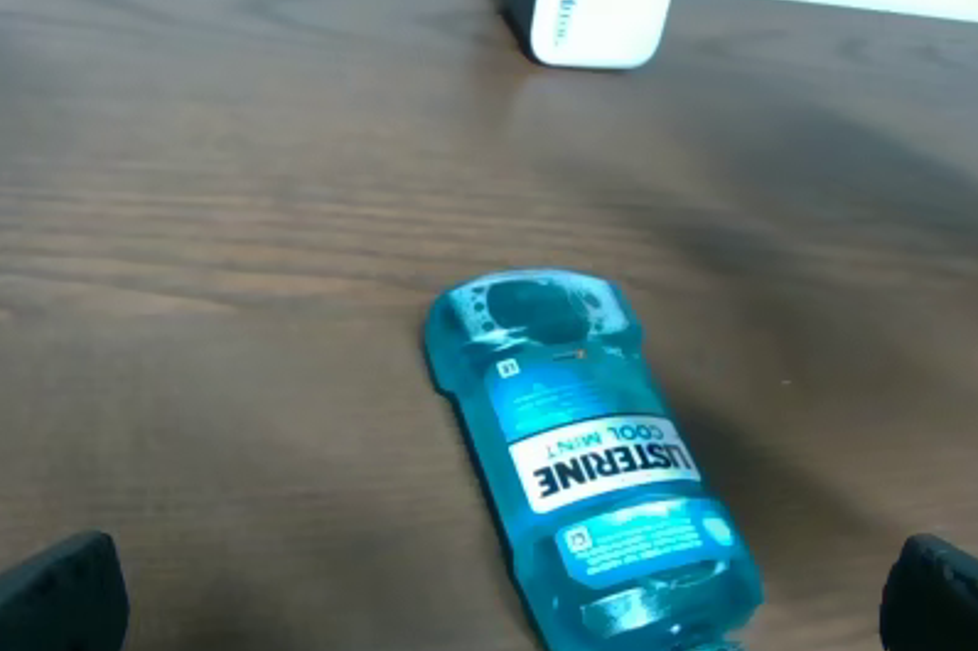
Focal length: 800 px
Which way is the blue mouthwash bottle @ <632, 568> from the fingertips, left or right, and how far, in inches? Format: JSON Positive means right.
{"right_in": 1.4}

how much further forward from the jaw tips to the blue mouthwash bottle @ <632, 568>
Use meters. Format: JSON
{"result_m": 0.087}

